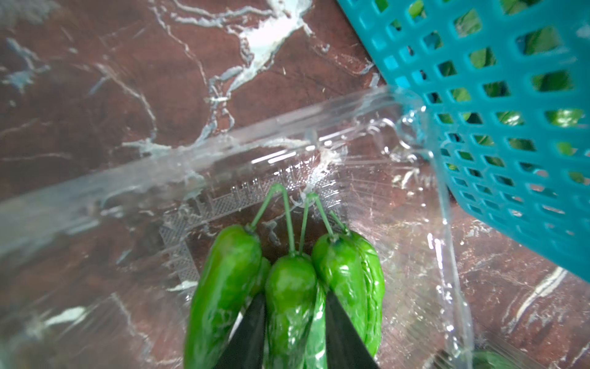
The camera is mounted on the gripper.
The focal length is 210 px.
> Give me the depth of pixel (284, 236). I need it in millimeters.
118 millimeters
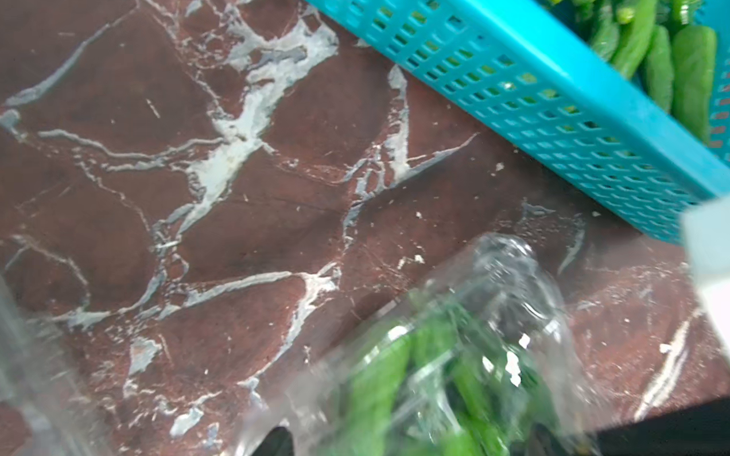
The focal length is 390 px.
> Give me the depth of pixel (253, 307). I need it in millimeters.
179 millimeters
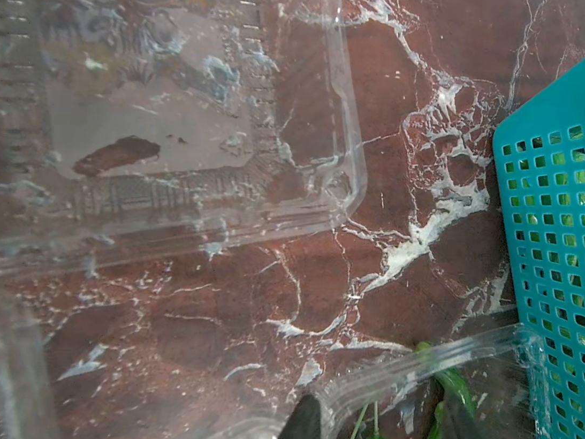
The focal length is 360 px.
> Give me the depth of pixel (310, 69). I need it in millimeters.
194 millimeters
